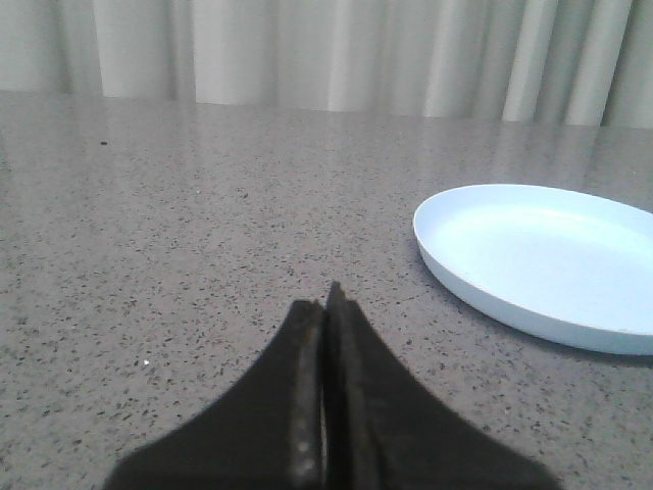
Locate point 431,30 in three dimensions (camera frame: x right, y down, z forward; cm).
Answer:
(13.6, -25.2, 66.0)

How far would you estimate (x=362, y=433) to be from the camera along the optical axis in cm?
7.0

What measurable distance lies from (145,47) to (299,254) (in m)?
0.50

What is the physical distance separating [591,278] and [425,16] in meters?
0.47

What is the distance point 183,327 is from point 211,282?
4.2 cm

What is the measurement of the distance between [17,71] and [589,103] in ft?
2.55

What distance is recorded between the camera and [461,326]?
254mm

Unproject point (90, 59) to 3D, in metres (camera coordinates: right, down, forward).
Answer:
(-0.321, -0.220, 0.684)

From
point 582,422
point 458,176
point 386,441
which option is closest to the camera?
point 386,441

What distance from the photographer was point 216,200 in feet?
1.26

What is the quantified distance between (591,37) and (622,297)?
501mm

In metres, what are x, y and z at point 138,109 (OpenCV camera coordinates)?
(-0.240, -0.143, 0.638)

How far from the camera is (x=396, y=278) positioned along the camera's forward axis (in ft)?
0.96

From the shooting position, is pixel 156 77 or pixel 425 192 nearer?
pixel 425 192

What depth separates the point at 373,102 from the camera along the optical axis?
0.71 metres

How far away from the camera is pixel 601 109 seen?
0.70m

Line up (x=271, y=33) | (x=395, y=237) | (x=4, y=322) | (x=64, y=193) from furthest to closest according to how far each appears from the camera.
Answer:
(x=271, y=33) → (x=64, y=193) → (x=395, y=237) → (x=4, y=322)

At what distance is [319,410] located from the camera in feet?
0.27

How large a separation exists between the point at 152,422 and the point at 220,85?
0.56m

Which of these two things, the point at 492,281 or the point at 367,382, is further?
the point at 492,281

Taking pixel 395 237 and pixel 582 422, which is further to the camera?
pixel 395 237

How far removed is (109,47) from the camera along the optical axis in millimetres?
667

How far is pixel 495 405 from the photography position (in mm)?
206
